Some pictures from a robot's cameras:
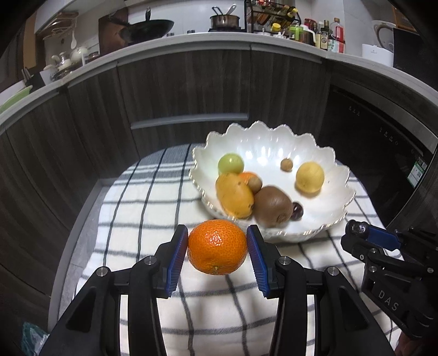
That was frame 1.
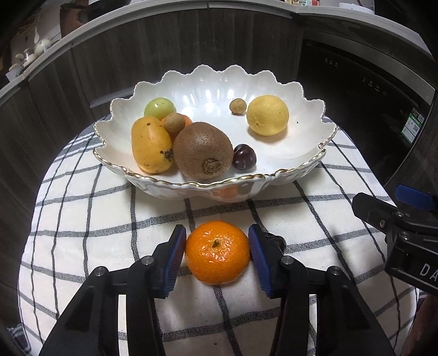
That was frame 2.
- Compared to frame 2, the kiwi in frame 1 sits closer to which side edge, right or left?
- right
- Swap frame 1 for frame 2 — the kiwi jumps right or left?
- left
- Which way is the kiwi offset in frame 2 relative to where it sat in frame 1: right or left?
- left
